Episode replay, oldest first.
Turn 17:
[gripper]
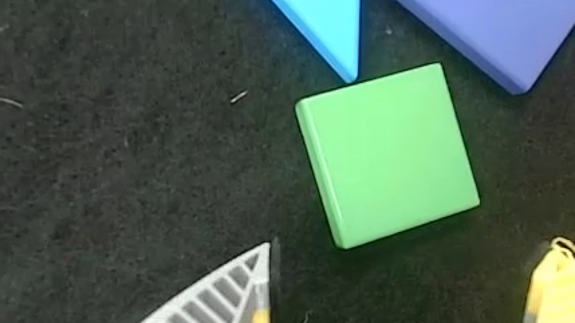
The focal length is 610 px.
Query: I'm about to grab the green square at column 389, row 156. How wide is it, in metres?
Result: 0.036 metres
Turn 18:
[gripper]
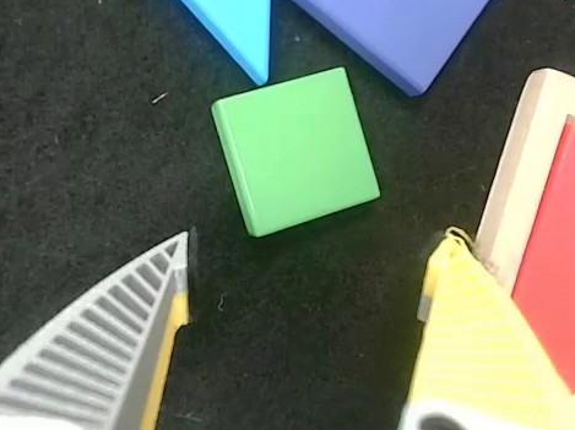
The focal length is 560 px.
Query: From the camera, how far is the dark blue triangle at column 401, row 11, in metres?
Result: 0.144 metres
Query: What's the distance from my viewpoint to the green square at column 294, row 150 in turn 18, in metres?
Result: 0.139 metres
